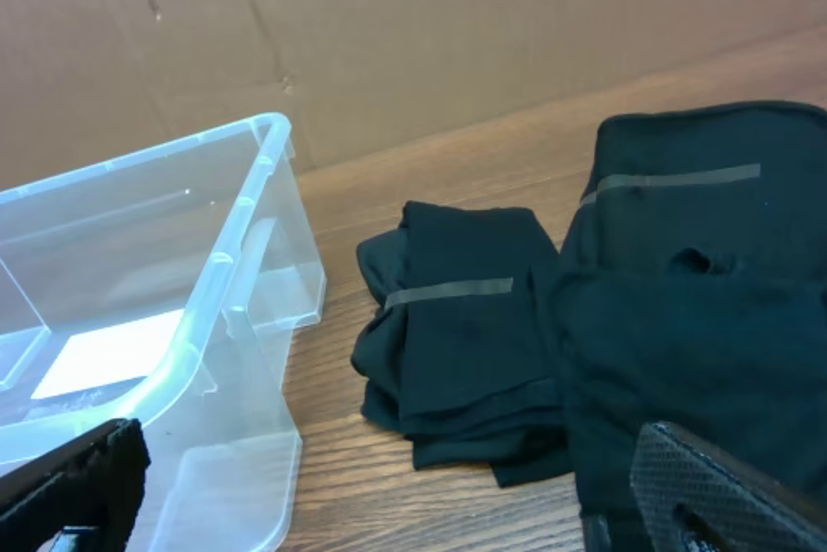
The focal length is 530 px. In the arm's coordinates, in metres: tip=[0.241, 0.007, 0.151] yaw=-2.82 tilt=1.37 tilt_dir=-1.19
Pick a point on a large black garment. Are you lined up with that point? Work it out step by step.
Large black garment: at (720, 324)
Where the gripper would land, going straight down: below the image
Error right in the image ≈ 0.115 m
Error up in the image ≈ 0.108 m
Image right, in the arm's axes = (cos(yaw), sin(yaw)) = (cos(-2.82), sin(-2.82)) = (-0.949, -0.316)
Image up, in the arm's axes = (-sin(yaw), cos(yaw)) = (0.316, -0.949)
Move = error right × image right + error up × image up = 0.115 × (-0.949, -0.316) + 0.108 × (0.316, -0.949) = (-0.075, -0.139) m
New position = tip + move = (0.241, 0.007) + (-0.075, -0.139) = (0.166, -0.132) m
Distance to move = √((-0.075)² + (-0.139)²) = 0.158 m
Lined up (within 0.02 m)? 0.158 ≥ 0.02, so no
